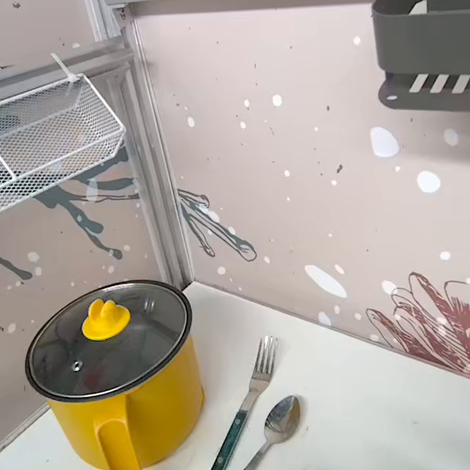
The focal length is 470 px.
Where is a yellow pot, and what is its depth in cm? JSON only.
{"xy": [112, 363], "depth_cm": 44.9}
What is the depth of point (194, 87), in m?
0.620
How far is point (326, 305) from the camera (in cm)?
66.1
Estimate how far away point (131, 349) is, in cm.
46.2
